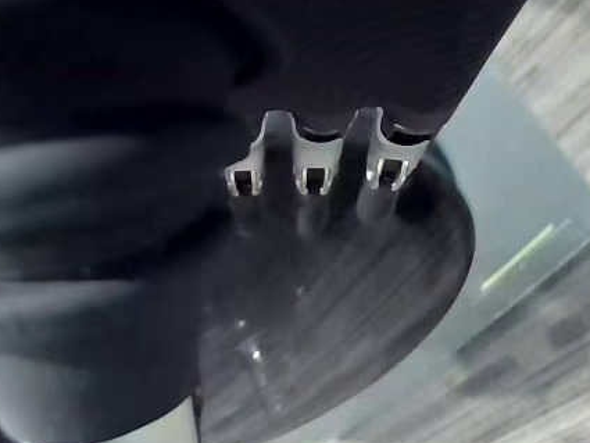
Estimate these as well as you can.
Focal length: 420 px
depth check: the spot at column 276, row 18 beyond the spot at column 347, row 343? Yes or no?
no
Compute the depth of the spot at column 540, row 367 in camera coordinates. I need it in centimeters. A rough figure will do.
57 cm
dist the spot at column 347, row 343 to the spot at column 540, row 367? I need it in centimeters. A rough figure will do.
46 cm
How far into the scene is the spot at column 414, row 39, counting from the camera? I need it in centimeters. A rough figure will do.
7 cm
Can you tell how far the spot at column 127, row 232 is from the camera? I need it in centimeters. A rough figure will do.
5 cm
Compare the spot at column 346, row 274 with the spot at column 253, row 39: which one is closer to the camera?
the spot at column 253, row 39
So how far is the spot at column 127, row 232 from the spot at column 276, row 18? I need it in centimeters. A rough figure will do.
3 cm
